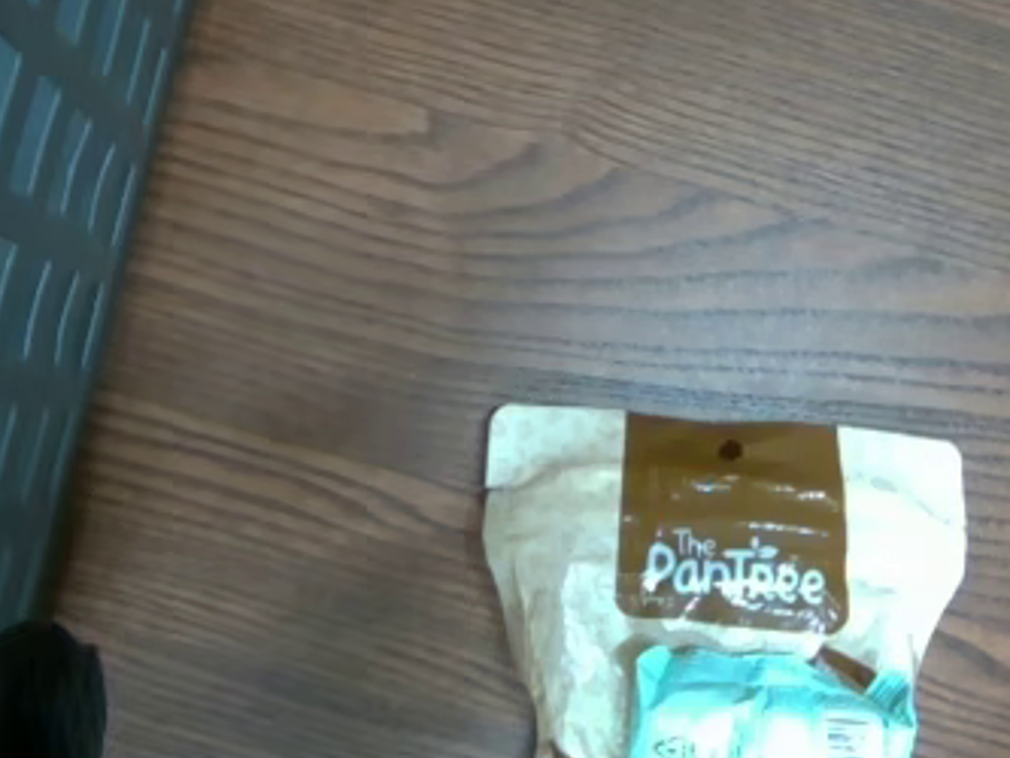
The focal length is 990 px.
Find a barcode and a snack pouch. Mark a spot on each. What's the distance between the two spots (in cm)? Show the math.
Barcode: at (847, 729), depth: about 27.1 cm
Snack pouch: at (726, 559), depth: about 29.6 cm
Difference in the image plane: about 5.1 cm
Depth difference = 29.6 - 27.1 = 2.5 cm
Straight-line distance = sqrt(difference in the image plane^2 + depth difference^2) = sqrt(5.1^2 + 2.5^2) = 5.7 cm
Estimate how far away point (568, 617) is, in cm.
29.4
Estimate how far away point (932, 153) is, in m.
0.352
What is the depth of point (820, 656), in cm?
29.0
